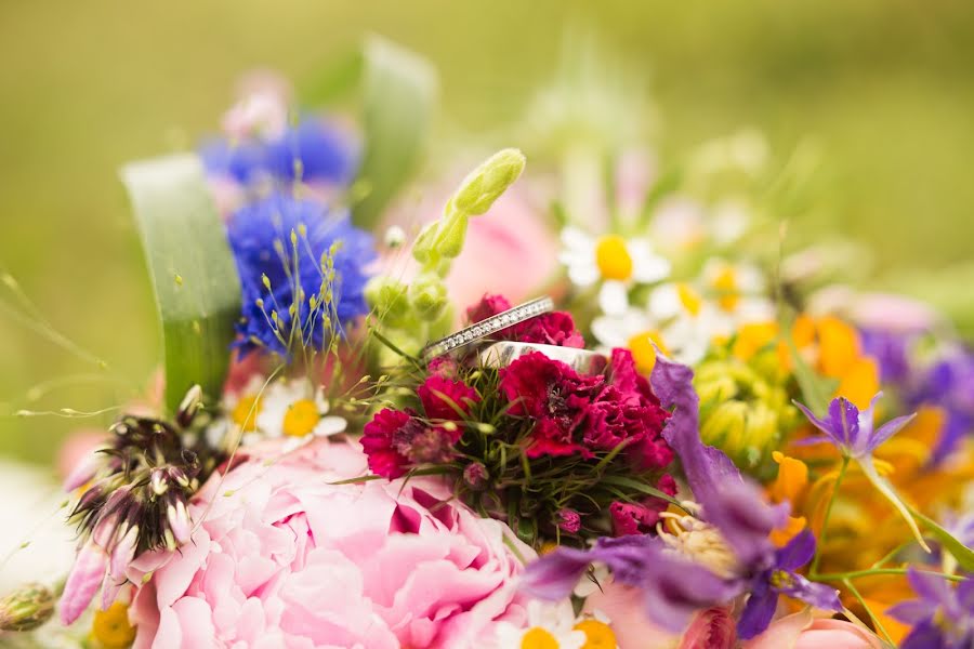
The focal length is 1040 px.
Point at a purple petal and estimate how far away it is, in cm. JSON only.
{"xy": [713, 468], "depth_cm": 14.4}
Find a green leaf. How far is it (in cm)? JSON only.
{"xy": [186, 270], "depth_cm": 16.6}
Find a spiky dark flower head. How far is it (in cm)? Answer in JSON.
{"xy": [136, 499], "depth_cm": 14.6}
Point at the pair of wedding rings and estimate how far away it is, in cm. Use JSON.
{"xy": [512, 348], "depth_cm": 14.9}
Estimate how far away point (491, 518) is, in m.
0.152
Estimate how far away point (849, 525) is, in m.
0.175
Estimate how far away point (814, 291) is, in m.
0.219
